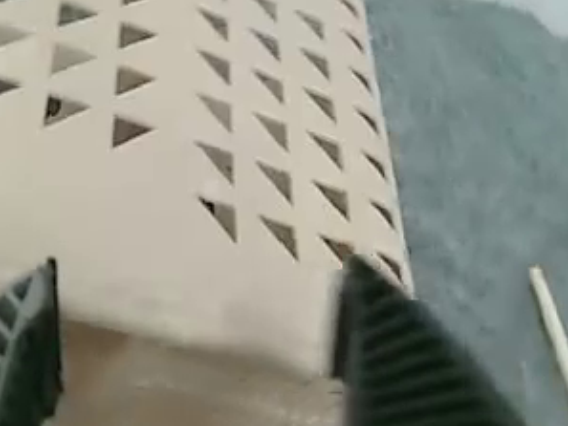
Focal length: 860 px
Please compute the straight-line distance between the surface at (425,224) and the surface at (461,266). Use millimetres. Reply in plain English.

The 3D distance between the surface at (425,224) and the surface at (461,266) comes to 20 mm.

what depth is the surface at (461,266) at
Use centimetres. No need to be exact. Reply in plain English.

The camera is separated from the surface at (461,266) by 34 cm.

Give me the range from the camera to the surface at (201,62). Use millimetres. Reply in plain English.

In camera coordinates, the surface at (201,62) has a depth of 217 mm.

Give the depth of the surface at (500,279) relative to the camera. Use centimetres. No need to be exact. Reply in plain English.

The surface at (500,279) is at a depth of 34 cm.

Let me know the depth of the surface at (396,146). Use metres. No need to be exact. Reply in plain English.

The range from the camera to the surface at (396,146) is 0.36 m.

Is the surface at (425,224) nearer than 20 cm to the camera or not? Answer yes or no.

no

